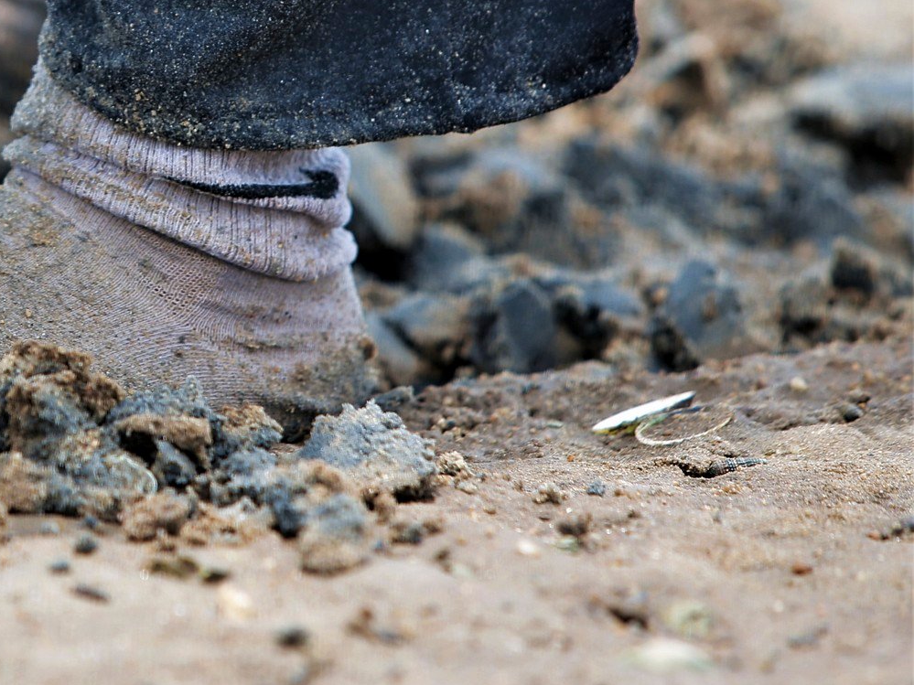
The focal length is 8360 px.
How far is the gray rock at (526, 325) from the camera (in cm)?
246.5
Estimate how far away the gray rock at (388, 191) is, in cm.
254.5
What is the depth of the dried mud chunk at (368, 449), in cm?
230.5
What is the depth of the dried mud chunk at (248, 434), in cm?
231.8
